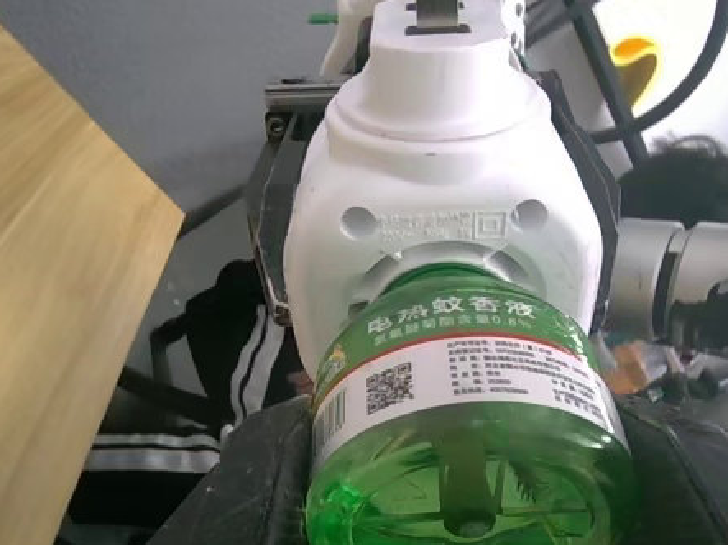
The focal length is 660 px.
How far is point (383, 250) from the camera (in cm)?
10.1
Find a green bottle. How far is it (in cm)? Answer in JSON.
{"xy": [475, 478], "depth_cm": 7.3}
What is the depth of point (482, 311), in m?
0.08
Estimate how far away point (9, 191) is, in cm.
40.2
